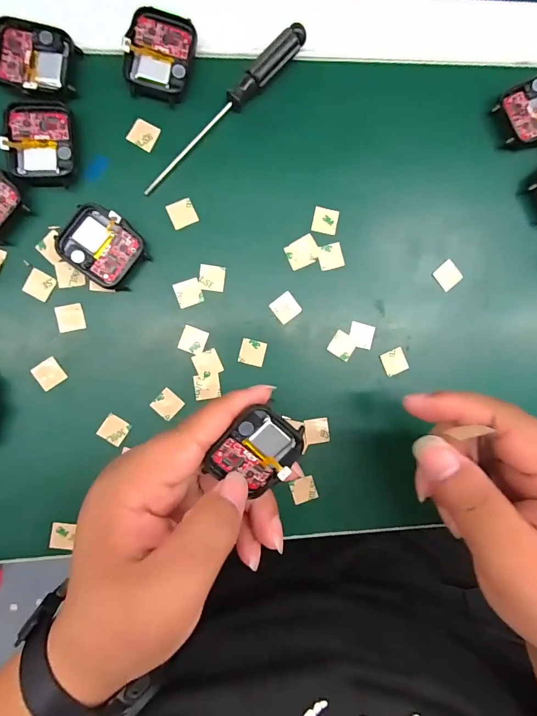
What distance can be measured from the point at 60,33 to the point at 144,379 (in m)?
0.200

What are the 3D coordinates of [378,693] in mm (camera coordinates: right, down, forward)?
(59, 181, 204)

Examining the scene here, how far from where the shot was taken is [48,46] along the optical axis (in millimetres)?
213

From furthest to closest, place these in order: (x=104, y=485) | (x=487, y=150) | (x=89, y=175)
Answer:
(x=487, y=150) → (x=89, y=175) → (x=104, y=485)

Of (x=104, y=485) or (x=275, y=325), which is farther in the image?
(x=275, y=325)

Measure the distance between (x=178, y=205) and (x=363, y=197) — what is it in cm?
11.6

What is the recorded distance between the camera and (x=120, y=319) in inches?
9.00

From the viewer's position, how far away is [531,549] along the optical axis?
156 millimetres

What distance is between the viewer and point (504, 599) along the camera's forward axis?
165mm

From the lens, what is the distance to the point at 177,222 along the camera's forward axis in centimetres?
22.9

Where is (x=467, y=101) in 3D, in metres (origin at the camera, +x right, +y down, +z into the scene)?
(0.126, -0.162, 0.239)

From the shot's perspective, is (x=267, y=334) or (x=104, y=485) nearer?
(x=104, y=485)

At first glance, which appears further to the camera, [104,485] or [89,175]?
[89,175]

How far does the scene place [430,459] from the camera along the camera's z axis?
0.174 meters

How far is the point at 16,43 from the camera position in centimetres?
21.2

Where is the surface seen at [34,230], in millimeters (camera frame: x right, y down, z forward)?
(-136, -74, 220)

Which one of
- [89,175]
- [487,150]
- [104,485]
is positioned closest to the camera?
[104,485]

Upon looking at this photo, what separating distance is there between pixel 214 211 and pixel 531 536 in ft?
0.755

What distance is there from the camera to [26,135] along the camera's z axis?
0.213 m

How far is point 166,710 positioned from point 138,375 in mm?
191

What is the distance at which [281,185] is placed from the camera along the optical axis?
0.772 ft

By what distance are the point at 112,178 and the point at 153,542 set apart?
0.199 metres

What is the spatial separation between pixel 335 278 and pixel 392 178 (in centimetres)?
7.4
